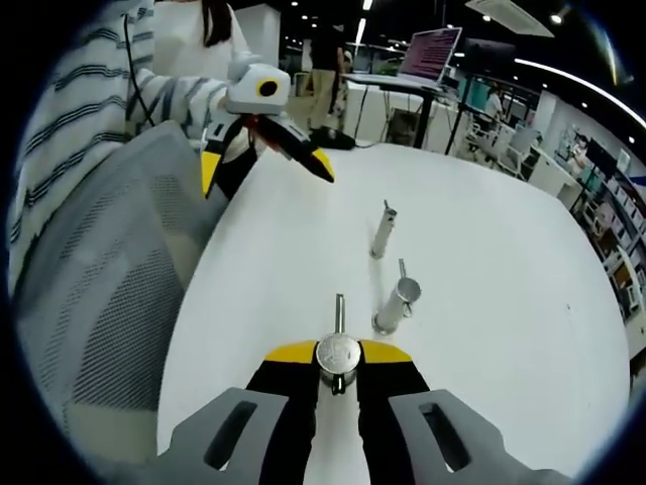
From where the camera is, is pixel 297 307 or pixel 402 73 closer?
pixel 297 307

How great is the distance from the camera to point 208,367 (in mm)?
143

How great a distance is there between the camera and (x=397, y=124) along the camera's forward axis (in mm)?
2093

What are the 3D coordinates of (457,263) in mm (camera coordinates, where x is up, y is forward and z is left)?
(-20, 244, -161)

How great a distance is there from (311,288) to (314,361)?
0.12 metres

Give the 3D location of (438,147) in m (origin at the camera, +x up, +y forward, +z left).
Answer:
(0.980, 1.747, -1.029)

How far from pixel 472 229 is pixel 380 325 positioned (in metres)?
0.24

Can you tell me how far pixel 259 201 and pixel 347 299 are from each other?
0.19 metres

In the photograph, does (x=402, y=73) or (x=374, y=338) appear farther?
(x=402, y=73)

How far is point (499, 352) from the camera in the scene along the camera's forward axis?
0.531 feet

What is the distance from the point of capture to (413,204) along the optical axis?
12.59 inches

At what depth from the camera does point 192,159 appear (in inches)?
9.12

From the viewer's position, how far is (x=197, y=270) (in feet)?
0.69

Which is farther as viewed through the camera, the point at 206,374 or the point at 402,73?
the point at 402,73

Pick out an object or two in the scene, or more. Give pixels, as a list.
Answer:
- laptop (434, 52)

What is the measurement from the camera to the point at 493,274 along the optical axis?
0.769 feet

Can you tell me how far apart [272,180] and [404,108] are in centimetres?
185.8

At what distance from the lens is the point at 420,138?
2.442 ft
